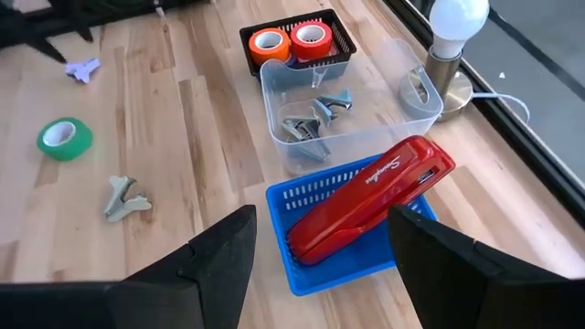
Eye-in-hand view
Measured end to end, the red stapler at pixel column 413, row 165 is approximately 16.5 centimeters.
In the real scene, the white bulb at pixel column 458, row 17 and the blue basket at pixel column 366, row 257 are separated by 27.7 centimeters, point to point.
